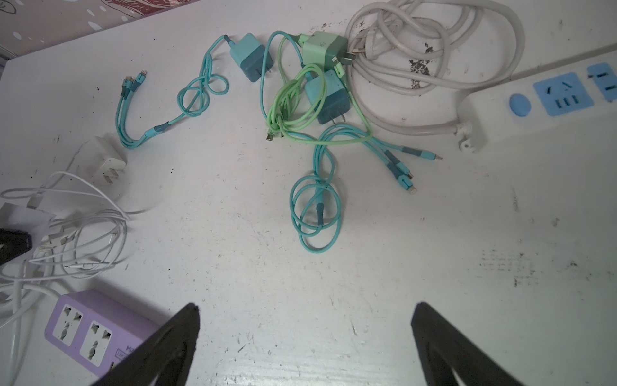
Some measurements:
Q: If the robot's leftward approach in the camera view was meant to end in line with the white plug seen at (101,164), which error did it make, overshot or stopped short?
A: Stopped short
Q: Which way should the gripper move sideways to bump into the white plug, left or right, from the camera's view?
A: Left
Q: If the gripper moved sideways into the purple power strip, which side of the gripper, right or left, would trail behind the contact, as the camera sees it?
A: Right
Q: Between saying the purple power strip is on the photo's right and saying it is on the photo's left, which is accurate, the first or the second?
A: The second
